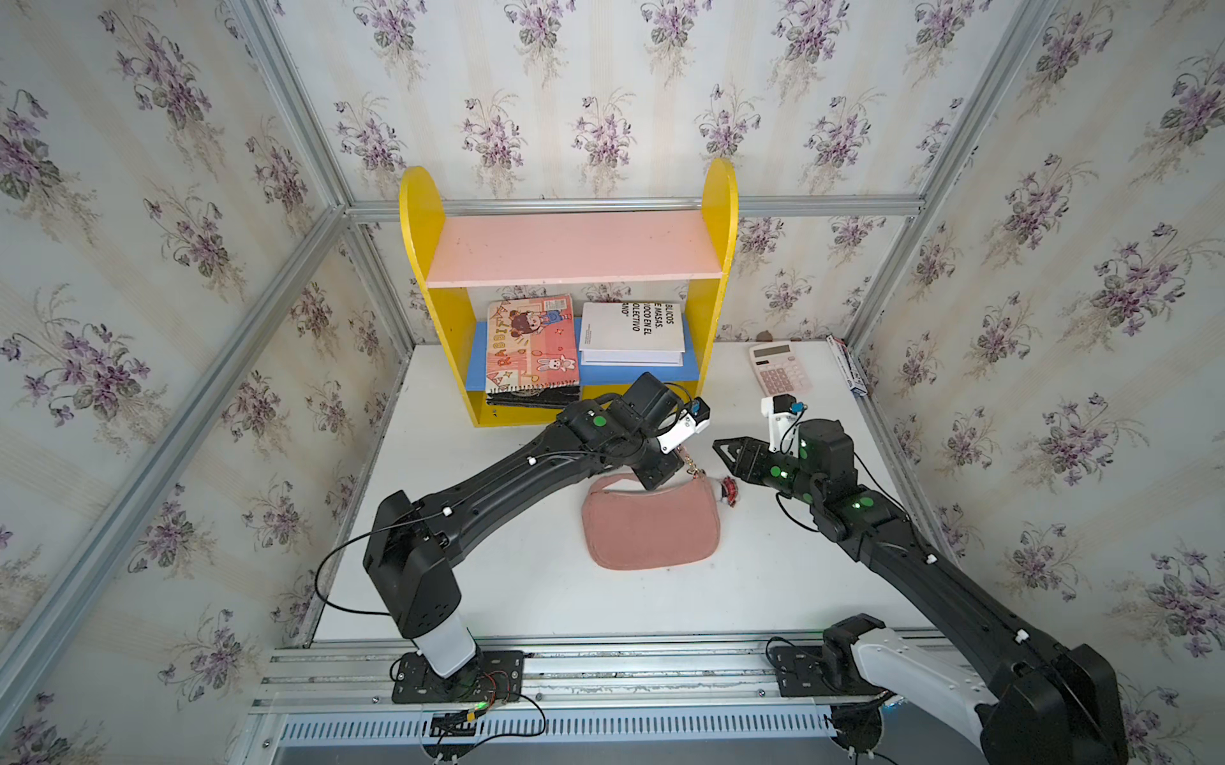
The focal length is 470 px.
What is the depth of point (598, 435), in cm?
53.5
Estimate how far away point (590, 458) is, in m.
0.521
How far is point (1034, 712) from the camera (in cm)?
38.2
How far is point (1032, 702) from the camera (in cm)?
38.4
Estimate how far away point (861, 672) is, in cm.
63.3
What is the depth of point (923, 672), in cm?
54.1
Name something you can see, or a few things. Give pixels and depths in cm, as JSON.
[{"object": "black Moon and Sixpence book", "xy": [516, 397], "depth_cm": 108.2}, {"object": "blue white slim box", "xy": [846, 359], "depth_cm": 120.0}, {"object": "pink spiral notebook", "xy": [532, 345], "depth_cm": 102.1}]
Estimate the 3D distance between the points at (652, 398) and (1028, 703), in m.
0.434
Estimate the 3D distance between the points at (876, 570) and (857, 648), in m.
0.156
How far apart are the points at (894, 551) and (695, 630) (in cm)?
39.1
